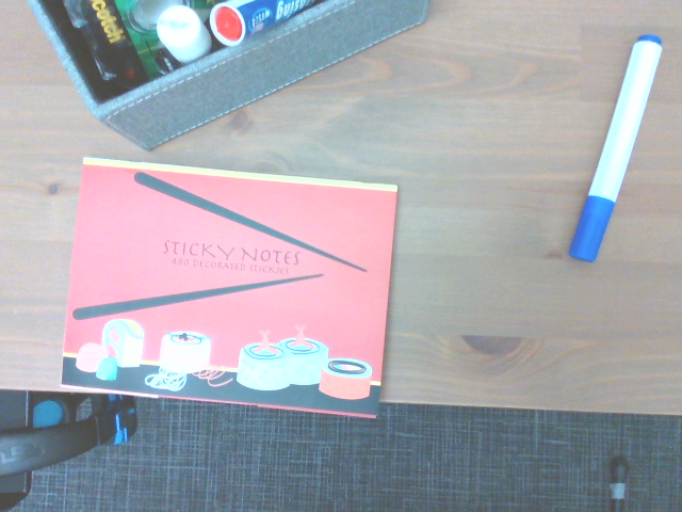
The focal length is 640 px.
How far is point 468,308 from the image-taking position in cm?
35.6

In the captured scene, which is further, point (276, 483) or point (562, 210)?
point (276, 483)

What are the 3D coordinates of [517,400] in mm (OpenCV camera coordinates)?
(95, 82, 353)

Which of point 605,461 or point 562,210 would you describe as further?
point 605,461

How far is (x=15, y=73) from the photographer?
367mm

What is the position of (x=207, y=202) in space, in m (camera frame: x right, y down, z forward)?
(-0.074, -0.027, 0.356)

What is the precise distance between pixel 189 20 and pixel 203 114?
6.9 cm

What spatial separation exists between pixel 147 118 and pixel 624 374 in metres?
0.284

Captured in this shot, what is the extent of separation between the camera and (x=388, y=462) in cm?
110.1

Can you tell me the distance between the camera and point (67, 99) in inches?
14.43

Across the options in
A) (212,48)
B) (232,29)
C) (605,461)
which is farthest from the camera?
(605,461)

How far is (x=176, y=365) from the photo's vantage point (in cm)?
35.0

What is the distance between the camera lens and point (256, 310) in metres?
0.351

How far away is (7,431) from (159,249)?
18.9cm

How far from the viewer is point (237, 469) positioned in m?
1.116

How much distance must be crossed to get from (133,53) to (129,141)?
0.204ft

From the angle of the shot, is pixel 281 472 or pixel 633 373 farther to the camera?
pixel 281 472

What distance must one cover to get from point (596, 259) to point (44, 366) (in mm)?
310

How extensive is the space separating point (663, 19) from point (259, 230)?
0.255m

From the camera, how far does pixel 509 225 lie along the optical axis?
1.175ft

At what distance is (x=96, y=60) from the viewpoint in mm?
311

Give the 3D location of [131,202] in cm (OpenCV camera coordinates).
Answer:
(-11.6, -2.7, 35.8)

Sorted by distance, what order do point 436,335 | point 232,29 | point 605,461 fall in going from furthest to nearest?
point 605,461
point 436,335
point 232,29
